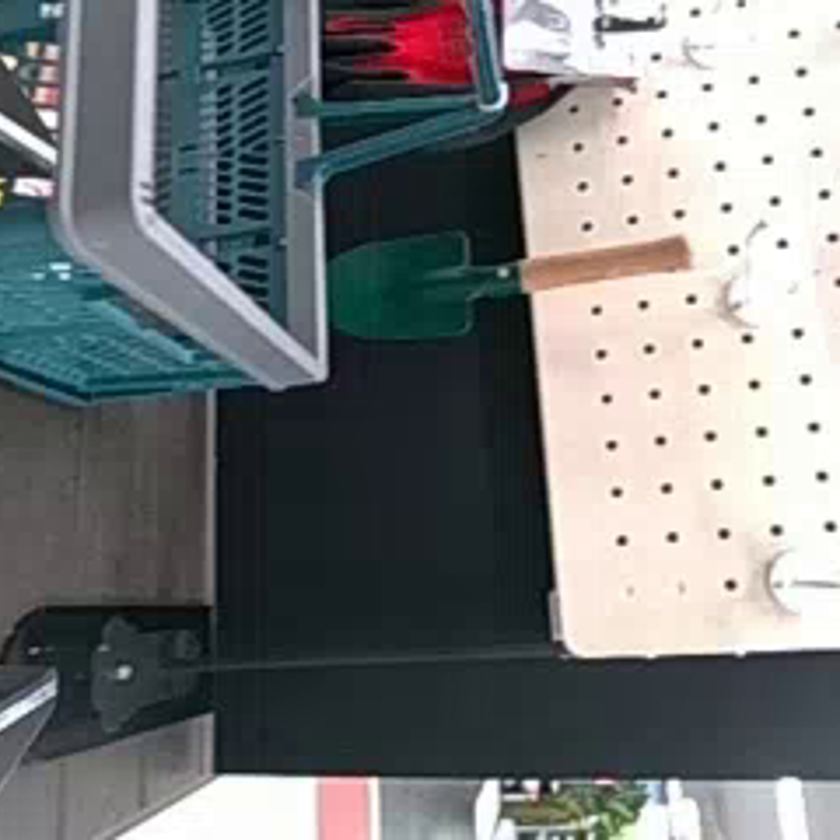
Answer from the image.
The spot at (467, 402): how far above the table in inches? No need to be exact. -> 8 in
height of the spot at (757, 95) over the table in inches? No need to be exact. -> 17 in
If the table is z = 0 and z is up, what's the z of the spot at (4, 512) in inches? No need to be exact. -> 0 in
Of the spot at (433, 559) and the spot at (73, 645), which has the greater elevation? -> the spot at (433, 559)
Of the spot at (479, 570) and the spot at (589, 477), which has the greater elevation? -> the spot at (589, 477)
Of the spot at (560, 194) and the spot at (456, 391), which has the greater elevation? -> the spot at (560, 194)
